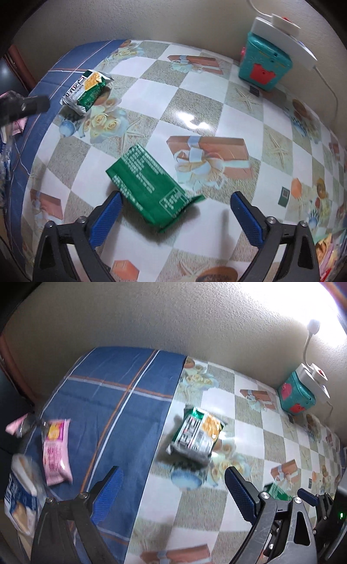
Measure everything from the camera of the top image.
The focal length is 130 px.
<question>How far apart are the plain green pack at pixel (x=149, y=188) and the teal box at pixel (x=263, y=63) in real space, point to point?
1) 0.026 m
2) 0.112 m
3) 0.229 m
4) 0.054 m</question>
<answer>3</answer>
<question>Can you tell how far the plain green pack at pixel (x=149, y=188) is from the camera?
1) 0.104 m
2) 0.073 m
3) 0.051 m
4) 0.148 m</question>
<answer>1</answer>
<question>In this picture, how far from the camera is the teal box at pixel (x=263, y=63)?
1) 0.136 m
2) 0.077 m
3) 0.025 m
4) 0.044 m</question>
<answer>1</answer>
<question>The spot at (x=102, y=53) and the spot at (x=219, y=202): which is further from the camera?
1) the spot at (x=219, y=202)
2) the spot at (x=102, y=53)</question>
<answer>2</answer>
<question>The spot at (x=242, y=90) vs the spot at (x=212, y=228): how much deeper into the scene is the first?
1) 0.029 m
2) 0.043 m
3) 0.063 m</question>
<answer>3</answer>
<question>Say which is more distant from the camera: the spot at (x=268, y=201) or the spot at (x=268, y=125).
1) the spot at (x=268, y=201)
2) the spot at (x=268, y=125)</question>
<answer>2</answer>
<question>How far back from the lens is the spot at (x=112, y=216)?
1) 0.089 m
2) 0.160 m
3) 0.050 m</question>
<answer>1</answer>
